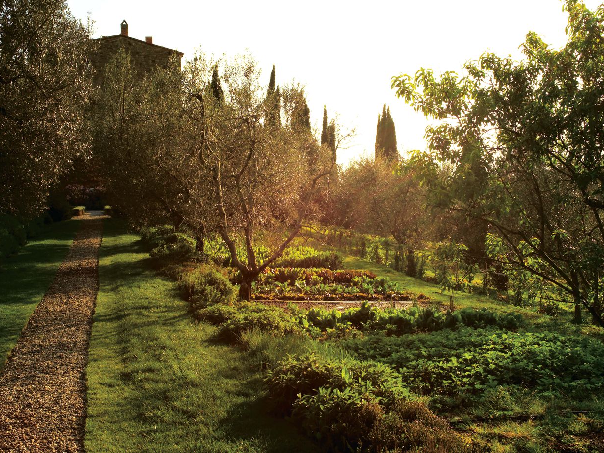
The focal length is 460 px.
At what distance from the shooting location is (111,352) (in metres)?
8.06

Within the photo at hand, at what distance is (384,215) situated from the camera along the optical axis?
28.1m

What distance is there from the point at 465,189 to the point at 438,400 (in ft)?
10.1

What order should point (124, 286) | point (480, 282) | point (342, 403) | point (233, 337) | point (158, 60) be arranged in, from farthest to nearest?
1. point (158, 60)
2. point (480, 282)
3. point (124, 286)
4. point (233, 337)
5. point (342, 403)

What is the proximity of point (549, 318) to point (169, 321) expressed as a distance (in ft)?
38.5

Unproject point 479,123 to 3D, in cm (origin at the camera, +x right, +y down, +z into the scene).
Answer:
(285, -165, 741)

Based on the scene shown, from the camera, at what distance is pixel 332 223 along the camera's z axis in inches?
1114

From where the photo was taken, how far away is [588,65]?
22.1 feet

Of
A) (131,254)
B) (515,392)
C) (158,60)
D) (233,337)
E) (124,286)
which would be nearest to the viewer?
(515,392)

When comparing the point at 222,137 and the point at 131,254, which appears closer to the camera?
the point at 222,137

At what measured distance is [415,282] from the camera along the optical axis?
2019cm

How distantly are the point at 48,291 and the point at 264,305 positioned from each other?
6.35 m

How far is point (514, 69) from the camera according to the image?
7.61 metres

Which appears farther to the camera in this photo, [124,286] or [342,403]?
[124,286]

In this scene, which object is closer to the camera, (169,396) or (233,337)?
(169,396)

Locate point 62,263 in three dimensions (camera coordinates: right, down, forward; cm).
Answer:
(-868, 134, 1654)

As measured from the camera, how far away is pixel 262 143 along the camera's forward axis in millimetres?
13181

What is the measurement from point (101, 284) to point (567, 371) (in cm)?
1183

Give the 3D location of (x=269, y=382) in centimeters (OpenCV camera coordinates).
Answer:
(-42, 204, 601)

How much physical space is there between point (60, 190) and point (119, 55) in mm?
8779

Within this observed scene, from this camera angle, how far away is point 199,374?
683 centimetres

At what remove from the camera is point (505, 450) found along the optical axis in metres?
4.10

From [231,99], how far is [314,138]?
4.52m
